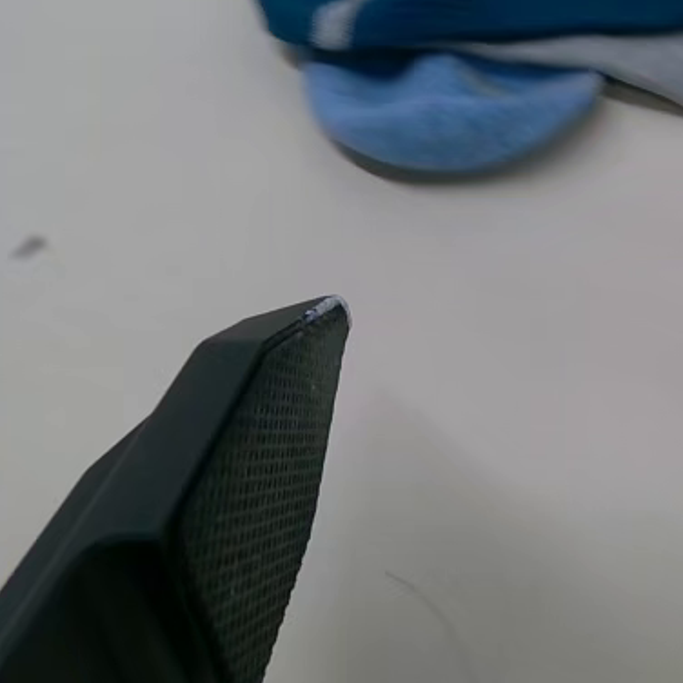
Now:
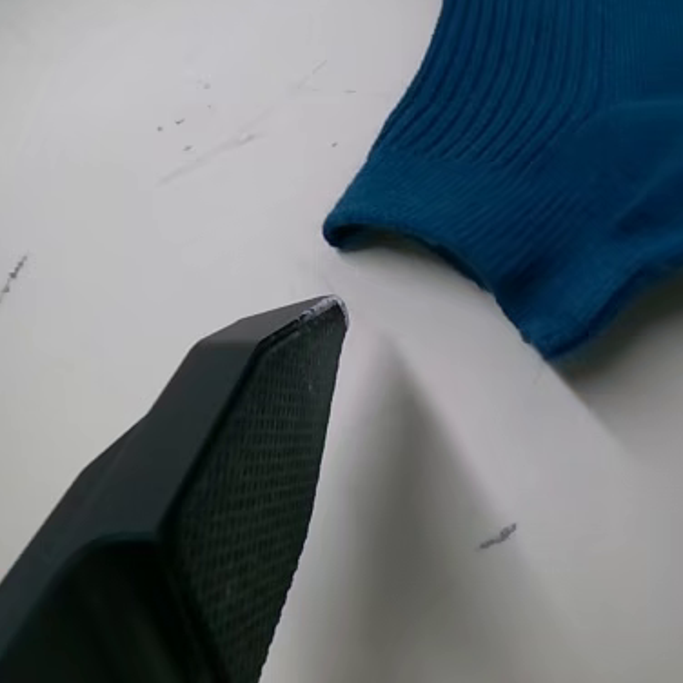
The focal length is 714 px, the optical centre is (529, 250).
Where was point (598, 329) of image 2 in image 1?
out of view
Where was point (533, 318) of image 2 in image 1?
out of view
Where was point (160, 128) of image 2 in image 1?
out of view
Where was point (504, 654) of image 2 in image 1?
out of view
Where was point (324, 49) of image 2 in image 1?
out of view
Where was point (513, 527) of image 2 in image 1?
out of view
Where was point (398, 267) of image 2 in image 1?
out of view
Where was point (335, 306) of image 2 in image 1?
on the gripper
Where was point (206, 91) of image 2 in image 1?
out of view
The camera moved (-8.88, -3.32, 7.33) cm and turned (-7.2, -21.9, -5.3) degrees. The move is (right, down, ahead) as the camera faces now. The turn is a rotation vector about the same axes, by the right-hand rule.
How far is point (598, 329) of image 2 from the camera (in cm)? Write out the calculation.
Same point in image 1: out of view, so can't triangulate
Estimated depth ≈ 10.4 cm
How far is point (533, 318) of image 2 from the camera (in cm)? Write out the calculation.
Same point in image 1: out of view, so can't triangulate
Estimated depth ≈ 10.8 cm
